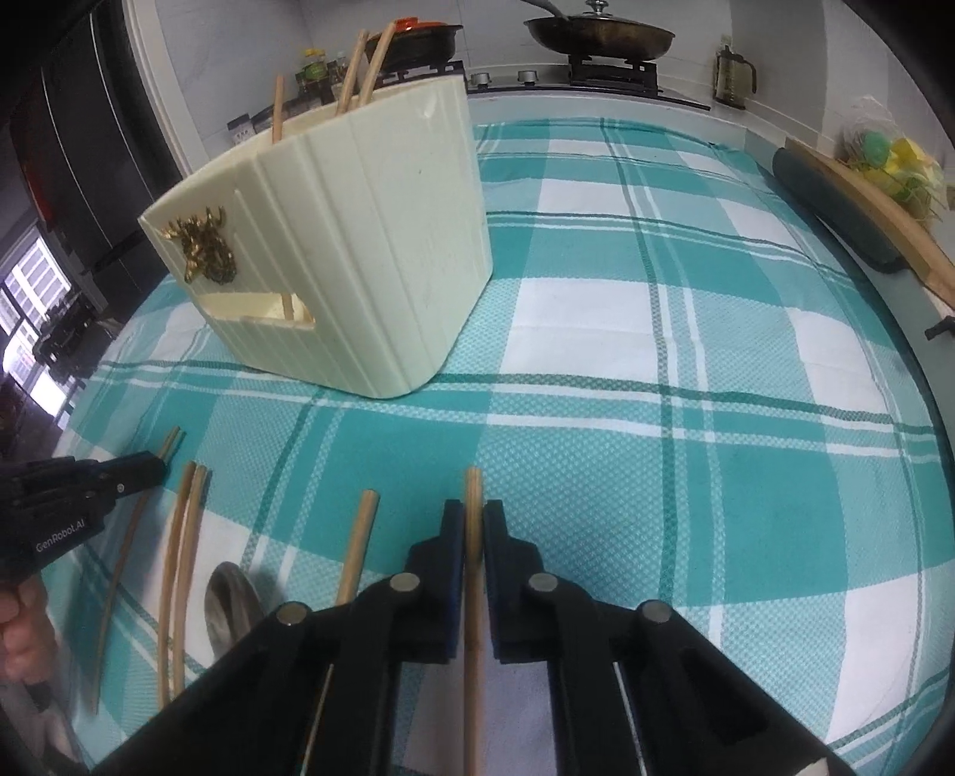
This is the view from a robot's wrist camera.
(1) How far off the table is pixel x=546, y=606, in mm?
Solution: 50 mm.
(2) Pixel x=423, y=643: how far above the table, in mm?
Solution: 57 mm.
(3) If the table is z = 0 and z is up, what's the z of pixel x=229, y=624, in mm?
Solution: 23 mm.
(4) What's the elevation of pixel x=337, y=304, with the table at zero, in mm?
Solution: 60 mm.
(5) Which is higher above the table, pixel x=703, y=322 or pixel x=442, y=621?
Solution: Pixel x=442, y=621.
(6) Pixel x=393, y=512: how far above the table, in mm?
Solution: 0 mm.
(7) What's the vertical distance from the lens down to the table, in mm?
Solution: 131 mm.
